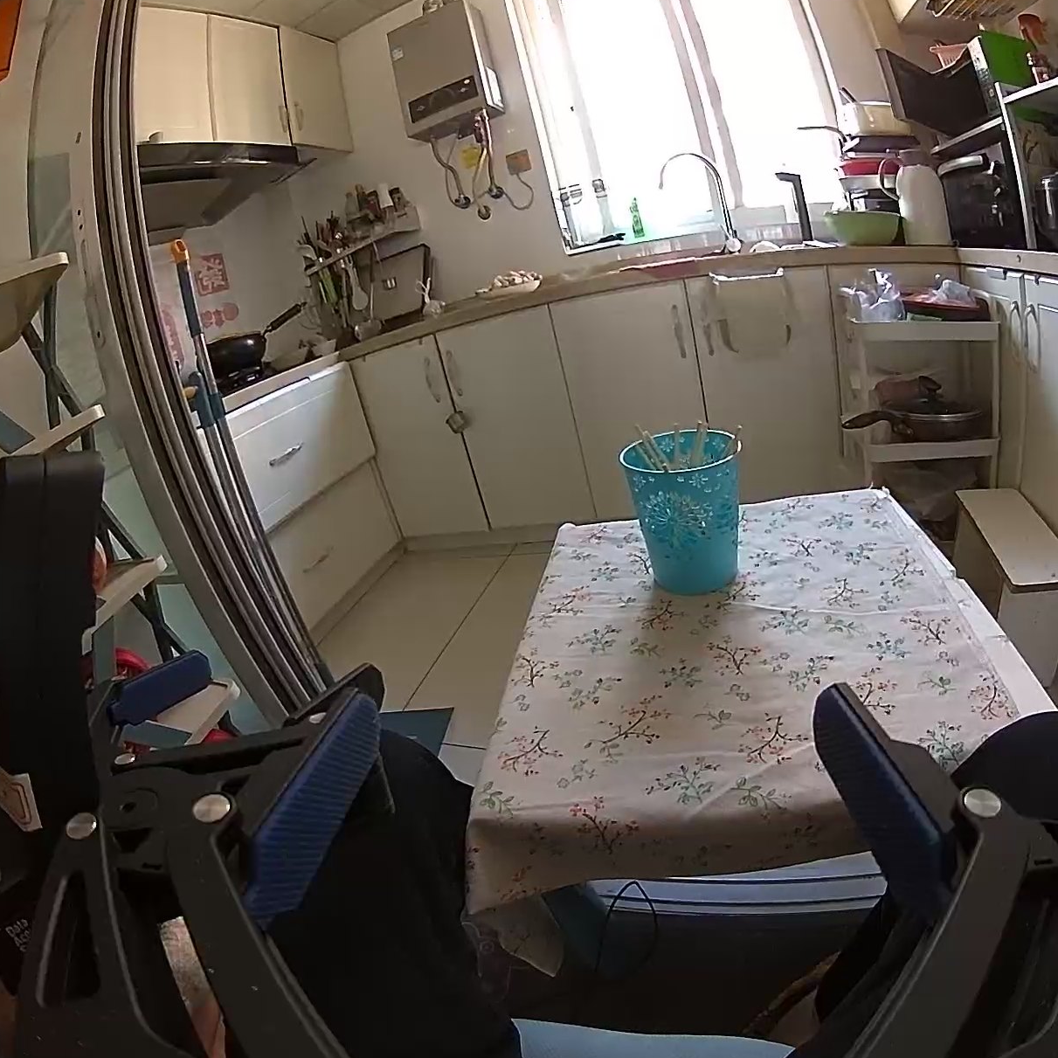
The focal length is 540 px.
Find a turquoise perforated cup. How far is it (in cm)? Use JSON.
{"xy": [684, 509], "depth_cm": 55.2}
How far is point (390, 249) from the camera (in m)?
1.808
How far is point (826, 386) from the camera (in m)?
1.285
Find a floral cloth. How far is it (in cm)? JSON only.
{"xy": [726, 700], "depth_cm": 45.2}
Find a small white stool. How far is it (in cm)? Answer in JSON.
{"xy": [1021, 560], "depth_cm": 74.8}
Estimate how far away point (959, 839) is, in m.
0.060
